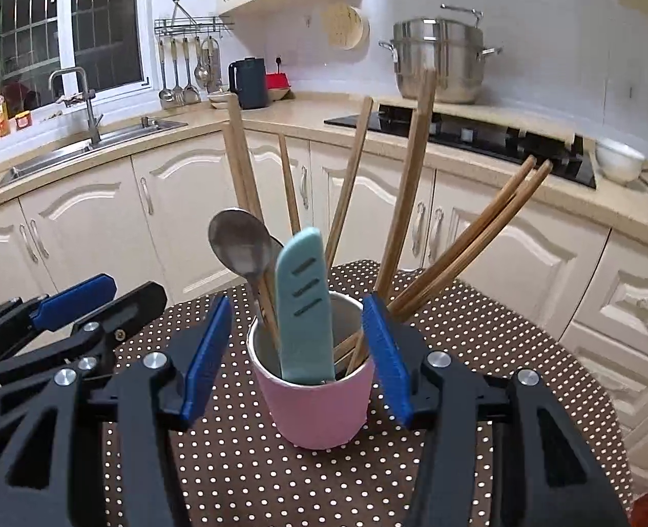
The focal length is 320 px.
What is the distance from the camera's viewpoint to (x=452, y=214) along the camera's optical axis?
0.65 m

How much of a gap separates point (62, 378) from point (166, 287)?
124.8 centimetres

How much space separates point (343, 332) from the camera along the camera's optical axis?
227 millimetres

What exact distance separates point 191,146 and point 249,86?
16.64 inches

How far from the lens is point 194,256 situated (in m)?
1.22

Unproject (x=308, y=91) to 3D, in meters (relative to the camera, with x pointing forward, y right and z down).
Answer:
(1.510, -0.073, -0.913)

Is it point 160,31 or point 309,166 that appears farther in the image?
point 160,31

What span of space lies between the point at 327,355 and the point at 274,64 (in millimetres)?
1882

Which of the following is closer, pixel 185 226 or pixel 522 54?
pixel 522 54

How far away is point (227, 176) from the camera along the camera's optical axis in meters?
1.17

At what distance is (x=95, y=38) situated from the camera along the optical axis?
3.117 ft

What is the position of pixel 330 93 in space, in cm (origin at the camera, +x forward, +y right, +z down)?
(141.9, 4.4, -84.6)

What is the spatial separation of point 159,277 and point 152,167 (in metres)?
0.44

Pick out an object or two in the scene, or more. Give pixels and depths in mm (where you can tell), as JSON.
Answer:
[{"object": "dotted tablecloth", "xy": [254, 493]}, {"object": "metal spoon", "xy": [242, 244], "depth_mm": 180}, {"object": "teal handle", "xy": [303, 308], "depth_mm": 137}, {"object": "sink", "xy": [90, 149]}, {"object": "cup", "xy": [313, 408], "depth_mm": 177}, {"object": "steel pot", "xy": [441, 60], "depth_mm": 680}]

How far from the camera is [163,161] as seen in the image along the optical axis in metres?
0.95

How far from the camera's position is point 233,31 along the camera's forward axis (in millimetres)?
1359

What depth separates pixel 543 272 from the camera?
540 millimetres

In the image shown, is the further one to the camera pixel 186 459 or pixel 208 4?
pixel 208 4
